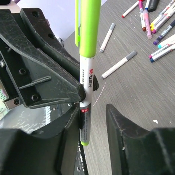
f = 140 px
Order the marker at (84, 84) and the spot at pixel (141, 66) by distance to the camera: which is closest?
marker at (84, 84)
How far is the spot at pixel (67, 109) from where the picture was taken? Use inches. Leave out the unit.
18.7
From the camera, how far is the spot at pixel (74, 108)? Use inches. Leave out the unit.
4.9
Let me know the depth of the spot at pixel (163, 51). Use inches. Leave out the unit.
13.0
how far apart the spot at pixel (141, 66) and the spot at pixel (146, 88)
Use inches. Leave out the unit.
2.5
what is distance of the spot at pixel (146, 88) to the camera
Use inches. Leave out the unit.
12.9
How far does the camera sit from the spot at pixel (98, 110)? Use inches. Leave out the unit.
15.4
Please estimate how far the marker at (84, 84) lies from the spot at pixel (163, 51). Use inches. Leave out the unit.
11.8
